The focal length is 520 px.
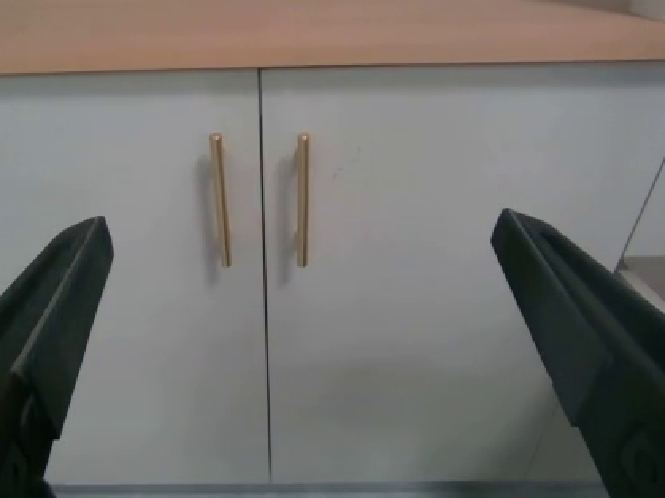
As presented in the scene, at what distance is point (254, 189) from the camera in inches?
20.49

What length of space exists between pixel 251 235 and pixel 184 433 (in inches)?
14.48

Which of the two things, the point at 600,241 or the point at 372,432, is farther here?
the point at 372,432

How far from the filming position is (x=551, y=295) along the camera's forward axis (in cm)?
10.6

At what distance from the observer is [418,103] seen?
49.1 centimetres

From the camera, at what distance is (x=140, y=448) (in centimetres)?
74.8

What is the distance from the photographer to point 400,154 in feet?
1.702

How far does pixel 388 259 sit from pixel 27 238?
39.9 cm

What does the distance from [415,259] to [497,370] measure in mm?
236

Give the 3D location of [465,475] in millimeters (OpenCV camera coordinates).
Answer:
(217, 370, 862)

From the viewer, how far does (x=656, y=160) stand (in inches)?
22.00

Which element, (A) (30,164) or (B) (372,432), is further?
(B) (372,432)

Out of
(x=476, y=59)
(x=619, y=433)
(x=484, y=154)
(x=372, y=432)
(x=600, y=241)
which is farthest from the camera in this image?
(x=372, y=432)

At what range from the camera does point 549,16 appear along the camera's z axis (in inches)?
22.44

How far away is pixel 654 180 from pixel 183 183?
0.490 metres

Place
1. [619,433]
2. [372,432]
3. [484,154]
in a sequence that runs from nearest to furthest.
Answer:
[619,433]
[484,154]
[372,432]

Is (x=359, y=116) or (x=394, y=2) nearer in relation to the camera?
(x=359, y=116)

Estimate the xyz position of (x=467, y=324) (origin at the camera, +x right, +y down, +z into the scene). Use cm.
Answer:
(16.8, 9.4, 66.5)

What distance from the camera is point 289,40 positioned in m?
0.458

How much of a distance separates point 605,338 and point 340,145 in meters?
0.432

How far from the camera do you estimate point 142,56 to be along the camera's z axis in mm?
427

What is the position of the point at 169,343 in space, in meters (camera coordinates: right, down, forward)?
(-0.206, 0.119, 0.629)

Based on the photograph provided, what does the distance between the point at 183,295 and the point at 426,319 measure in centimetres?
29.8
